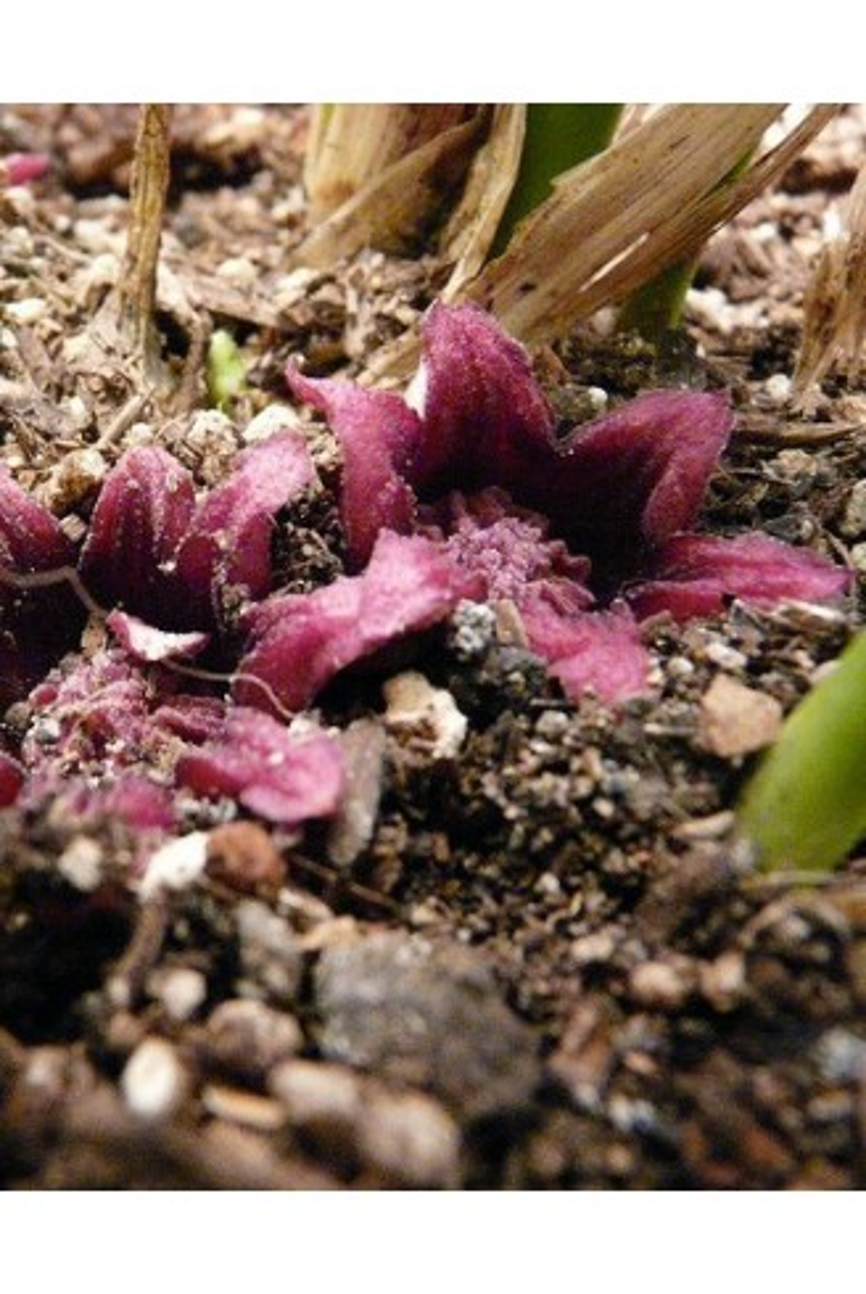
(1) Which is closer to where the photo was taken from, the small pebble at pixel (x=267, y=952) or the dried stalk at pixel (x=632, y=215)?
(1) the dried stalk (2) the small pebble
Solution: 2
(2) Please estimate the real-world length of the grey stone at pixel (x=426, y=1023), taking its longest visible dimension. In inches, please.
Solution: 0.4 inches
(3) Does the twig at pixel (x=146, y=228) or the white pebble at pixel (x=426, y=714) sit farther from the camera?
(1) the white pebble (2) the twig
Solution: 2
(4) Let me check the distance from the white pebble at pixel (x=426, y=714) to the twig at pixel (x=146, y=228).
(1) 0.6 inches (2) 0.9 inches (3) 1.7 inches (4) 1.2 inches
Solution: 3
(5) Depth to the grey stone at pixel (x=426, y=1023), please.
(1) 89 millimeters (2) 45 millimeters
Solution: 1
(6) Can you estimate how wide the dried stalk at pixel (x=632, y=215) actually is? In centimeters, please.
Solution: 0.7 centimeters
